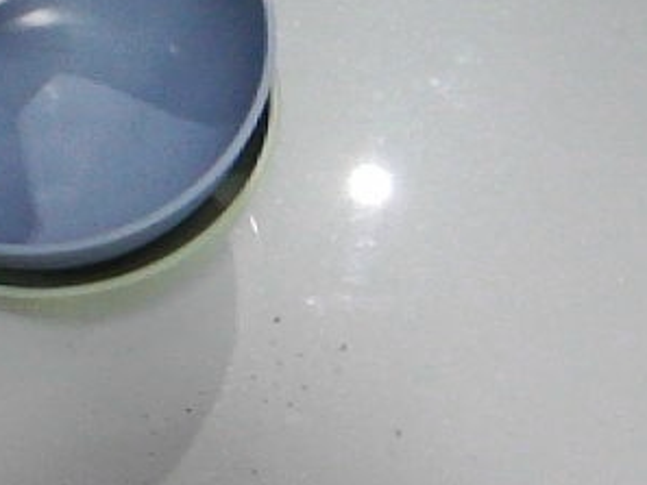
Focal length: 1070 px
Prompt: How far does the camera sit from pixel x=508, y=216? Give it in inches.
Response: Approx. 15.1 in

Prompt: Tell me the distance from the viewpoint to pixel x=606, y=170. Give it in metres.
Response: Approx. 0.396 m

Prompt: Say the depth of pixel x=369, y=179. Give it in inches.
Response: Approx. 15.2 in

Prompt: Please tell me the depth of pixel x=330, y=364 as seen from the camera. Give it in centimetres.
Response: Approx. 34.8 cm

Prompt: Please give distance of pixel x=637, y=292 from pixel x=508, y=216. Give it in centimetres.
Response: Approx. 4.8 cm

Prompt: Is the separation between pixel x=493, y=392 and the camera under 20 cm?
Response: No

